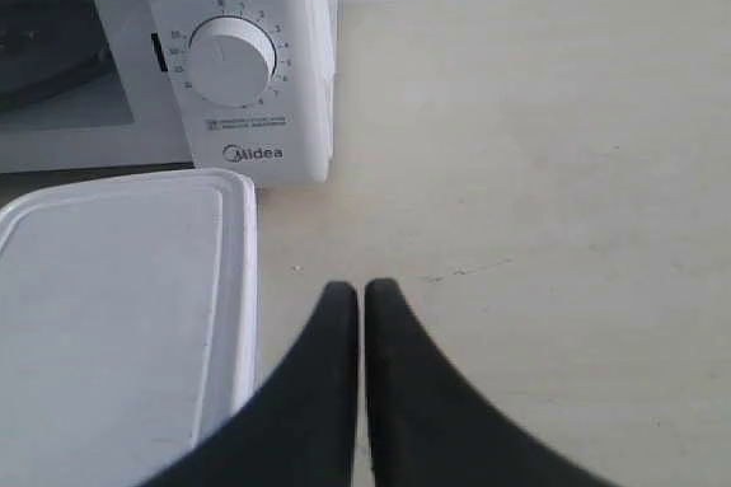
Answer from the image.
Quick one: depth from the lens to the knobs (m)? 0.325 metres.
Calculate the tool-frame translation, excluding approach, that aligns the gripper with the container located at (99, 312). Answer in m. Left by 0.111 metres, then down by 0.086 metres.
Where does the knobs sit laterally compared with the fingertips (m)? Left by 0.065 metres.
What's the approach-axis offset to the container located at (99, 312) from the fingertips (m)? 0.132 metres.
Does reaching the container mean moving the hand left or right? Left.
